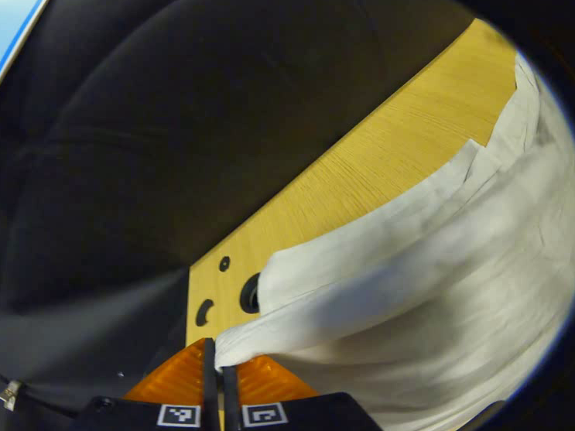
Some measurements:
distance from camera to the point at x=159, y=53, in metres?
~0.139 metres
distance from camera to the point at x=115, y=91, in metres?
~0.144 metres
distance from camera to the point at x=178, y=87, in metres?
~0.173 metres
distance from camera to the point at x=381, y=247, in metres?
~0.214 metres
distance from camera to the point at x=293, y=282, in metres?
~0.248 metres
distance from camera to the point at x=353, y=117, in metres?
~0.299 metres
